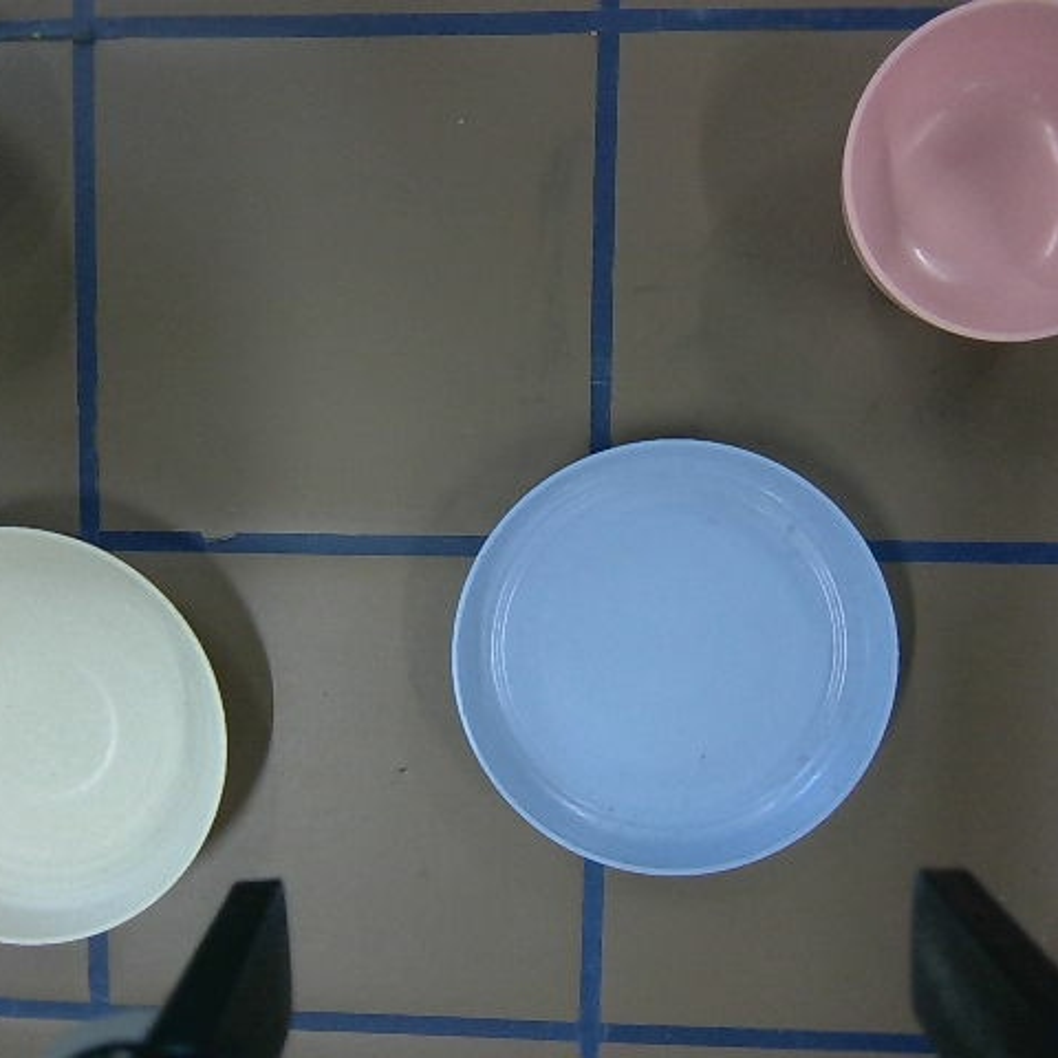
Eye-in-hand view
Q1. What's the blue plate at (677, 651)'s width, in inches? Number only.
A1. 8.0

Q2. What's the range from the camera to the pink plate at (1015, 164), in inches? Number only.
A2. 17.9

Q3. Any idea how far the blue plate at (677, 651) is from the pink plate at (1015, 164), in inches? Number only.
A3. 10.5

